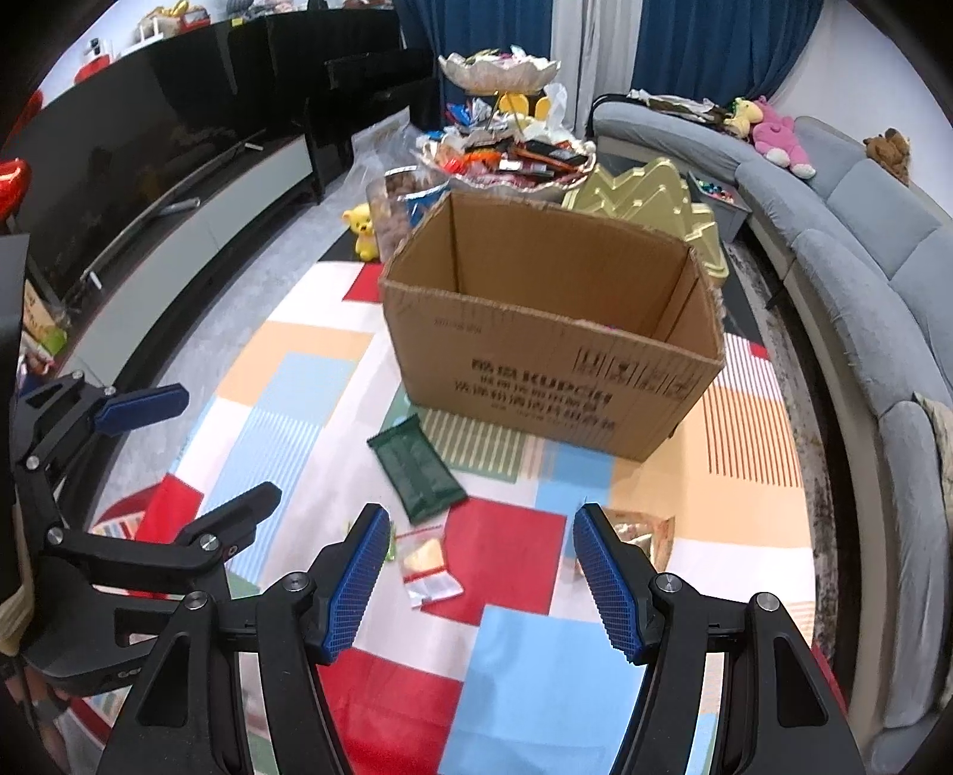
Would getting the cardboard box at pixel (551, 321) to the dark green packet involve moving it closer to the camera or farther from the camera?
farther
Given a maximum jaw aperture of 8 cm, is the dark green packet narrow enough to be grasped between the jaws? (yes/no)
yes
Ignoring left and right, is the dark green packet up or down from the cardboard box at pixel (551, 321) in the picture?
down
